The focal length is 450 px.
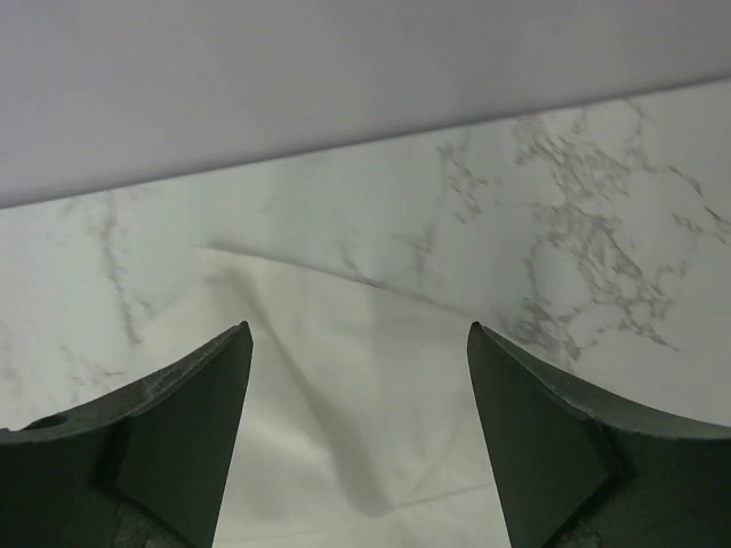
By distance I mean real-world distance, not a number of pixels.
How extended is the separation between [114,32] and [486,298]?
179 millimetres

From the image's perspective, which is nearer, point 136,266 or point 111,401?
point 111,401

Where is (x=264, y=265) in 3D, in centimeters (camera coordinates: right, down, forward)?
(-5.3, -0.5, 24.0)

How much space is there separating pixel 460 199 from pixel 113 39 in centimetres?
15.5

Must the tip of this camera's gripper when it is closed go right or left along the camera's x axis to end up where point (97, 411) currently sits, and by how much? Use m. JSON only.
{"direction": "left", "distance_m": 0.047}

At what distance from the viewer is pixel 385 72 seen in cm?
18.2

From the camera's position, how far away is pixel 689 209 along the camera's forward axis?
183mm

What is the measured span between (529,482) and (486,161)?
0.155 metres

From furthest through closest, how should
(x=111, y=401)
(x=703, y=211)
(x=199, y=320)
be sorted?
(x=199, y=320)
(x=703, y=211)
(x=111, y=401)

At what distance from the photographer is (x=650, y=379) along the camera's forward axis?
0.177 metres

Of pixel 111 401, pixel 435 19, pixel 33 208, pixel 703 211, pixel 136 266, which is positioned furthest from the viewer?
pixel 33 208

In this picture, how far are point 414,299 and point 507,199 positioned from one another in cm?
6.4

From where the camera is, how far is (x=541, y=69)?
18.2 cm

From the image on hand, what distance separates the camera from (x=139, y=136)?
0.229 meters

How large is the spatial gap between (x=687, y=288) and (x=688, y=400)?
0.044 metres

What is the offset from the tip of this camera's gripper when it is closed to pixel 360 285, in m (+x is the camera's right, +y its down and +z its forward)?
(0.000, -0.015, 0.072)

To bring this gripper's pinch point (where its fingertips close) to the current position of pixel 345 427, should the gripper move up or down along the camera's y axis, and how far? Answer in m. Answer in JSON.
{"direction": "down", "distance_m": 0.052}

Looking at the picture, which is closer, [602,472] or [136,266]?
[602,472]

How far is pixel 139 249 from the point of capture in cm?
26.8

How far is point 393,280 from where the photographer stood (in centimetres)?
21.7

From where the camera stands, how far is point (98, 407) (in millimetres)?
83

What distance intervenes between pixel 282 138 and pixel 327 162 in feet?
0.086

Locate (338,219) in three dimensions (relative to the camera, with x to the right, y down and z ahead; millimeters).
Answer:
(-13, -29, 231)

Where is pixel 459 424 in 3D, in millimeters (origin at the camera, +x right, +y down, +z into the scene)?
(42, 66, 197)

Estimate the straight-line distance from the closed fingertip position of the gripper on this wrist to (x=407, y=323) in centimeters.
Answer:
6.6

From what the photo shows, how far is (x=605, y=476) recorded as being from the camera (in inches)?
2.56
